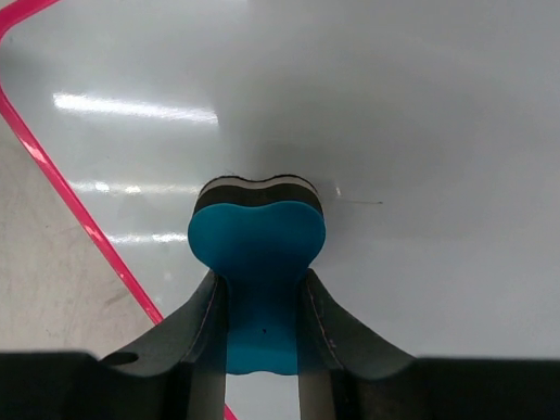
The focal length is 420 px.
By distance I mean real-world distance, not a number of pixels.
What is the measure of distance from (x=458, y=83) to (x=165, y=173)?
0.115 metres

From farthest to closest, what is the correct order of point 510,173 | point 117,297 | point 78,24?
point 117,297 > point 510,173 > point 78,24

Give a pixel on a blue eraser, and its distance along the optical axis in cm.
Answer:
[256, 240], 12.0 cm

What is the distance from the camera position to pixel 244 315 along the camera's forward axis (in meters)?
0.132

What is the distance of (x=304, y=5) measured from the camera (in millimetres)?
144

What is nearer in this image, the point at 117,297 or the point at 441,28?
the point at 441,28

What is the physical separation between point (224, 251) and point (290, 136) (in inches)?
2.41

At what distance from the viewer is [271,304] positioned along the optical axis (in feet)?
0.428

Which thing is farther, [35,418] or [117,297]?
[117,297]

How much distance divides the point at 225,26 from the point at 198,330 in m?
0.105

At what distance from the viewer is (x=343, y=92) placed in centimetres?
15.7

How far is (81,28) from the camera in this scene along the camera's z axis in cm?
14.4

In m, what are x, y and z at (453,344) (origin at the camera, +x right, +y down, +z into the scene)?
(0.088, 0.069, 0.214)

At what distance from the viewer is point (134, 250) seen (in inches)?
7.20

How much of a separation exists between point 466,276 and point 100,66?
0.176 metres

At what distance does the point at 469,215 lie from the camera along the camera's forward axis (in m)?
0.182

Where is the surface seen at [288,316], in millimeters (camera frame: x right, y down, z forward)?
(3, 34, 133)

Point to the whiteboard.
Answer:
(440, 126)

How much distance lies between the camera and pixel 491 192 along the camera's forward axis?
0.177 metres
